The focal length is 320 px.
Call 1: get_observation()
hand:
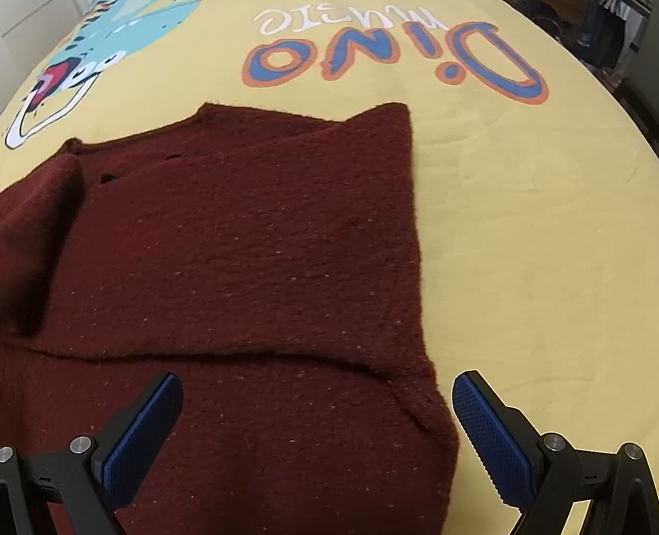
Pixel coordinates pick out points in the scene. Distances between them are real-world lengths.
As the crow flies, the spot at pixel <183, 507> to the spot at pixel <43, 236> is 10 inches.
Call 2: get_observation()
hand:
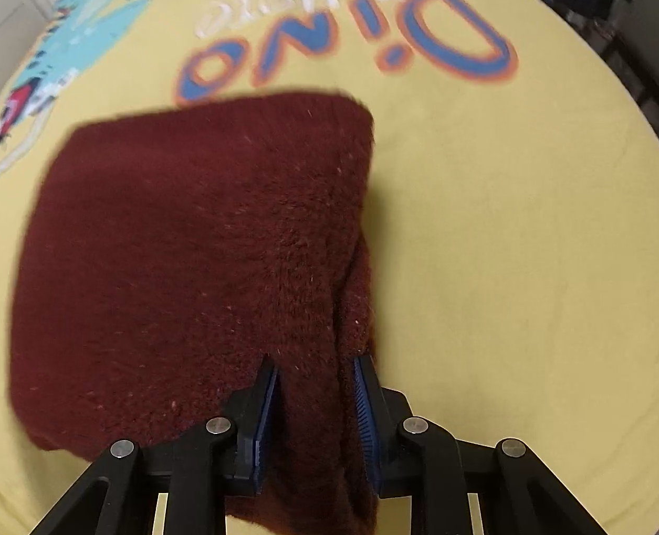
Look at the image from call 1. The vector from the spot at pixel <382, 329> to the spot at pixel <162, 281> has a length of 6 inches.
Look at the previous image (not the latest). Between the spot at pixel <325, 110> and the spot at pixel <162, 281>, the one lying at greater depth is the spot at pixel <325, 110>.
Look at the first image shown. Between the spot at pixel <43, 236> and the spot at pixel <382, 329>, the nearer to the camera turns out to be the spot at pixel <382, 329>.
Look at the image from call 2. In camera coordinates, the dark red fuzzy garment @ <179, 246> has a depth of 5 inches.
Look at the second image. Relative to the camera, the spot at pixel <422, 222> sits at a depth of 8 inches.
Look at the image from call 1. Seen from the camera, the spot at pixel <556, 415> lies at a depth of 6 inches.
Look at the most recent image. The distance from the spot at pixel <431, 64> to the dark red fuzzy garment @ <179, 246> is 10 inches.
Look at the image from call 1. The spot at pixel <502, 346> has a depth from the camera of 7 inches.
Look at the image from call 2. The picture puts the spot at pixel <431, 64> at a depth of 9 inches.
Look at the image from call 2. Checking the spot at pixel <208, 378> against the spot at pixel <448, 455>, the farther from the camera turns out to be the spot at pixel <208, 378>.
